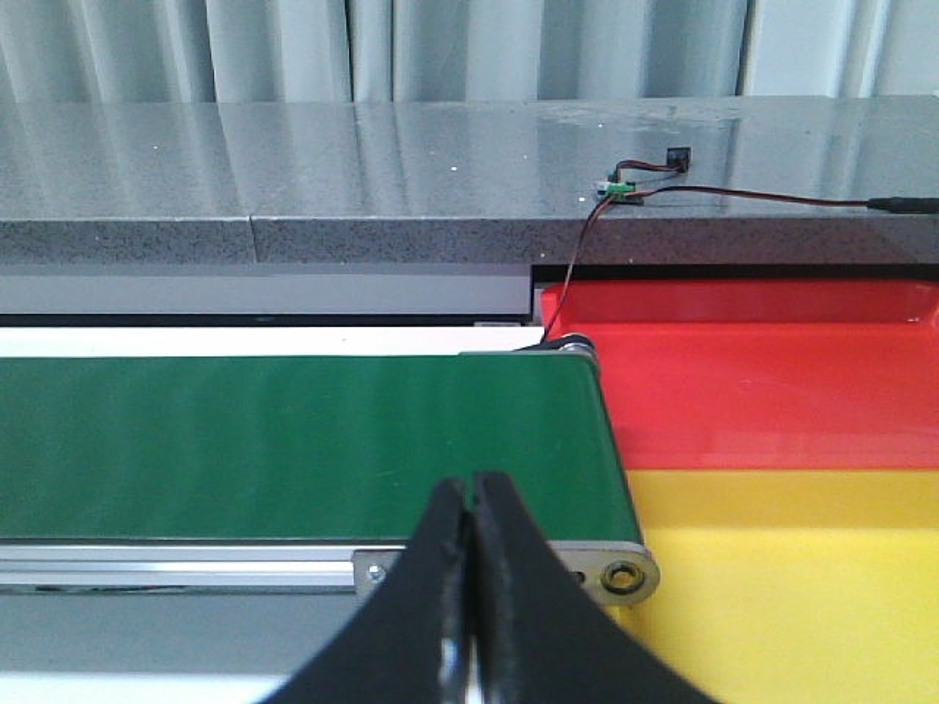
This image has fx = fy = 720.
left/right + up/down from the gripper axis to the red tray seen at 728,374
The alignment correction needed for the red tray seen at 728,374 in gripper coordinates is 18 cm right and 14 cm down.
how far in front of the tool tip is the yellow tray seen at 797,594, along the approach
About 17 cm.
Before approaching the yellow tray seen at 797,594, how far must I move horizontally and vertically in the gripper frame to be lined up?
Move the gripper 15 cm right and 16 cm down.
